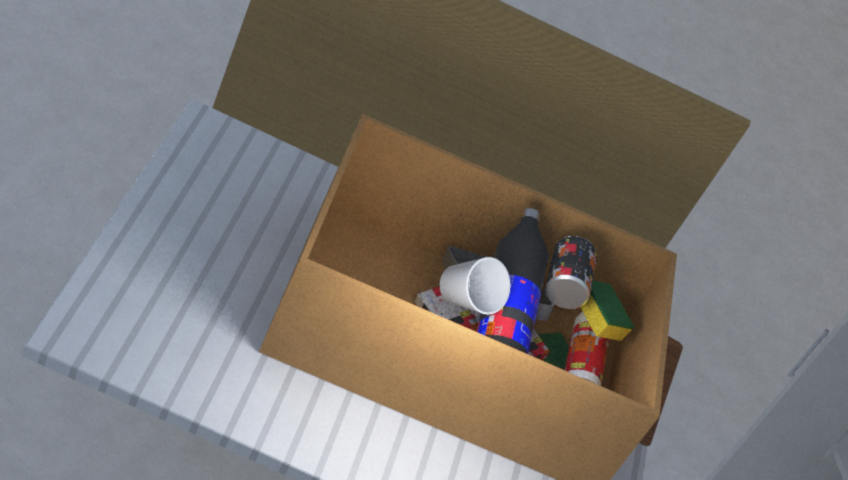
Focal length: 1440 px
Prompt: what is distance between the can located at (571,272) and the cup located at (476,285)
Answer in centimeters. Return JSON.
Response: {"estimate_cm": 16}

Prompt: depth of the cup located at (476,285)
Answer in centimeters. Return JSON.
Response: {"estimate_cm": 233}

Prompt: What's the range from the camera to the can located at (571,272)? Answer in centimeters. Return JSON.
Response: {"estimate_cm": 237}

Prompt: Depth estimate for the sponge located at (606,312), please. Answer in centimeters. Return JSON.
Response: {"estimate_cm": 243}

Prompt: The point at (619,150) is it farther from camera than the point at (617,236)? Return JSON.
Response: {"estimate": true}

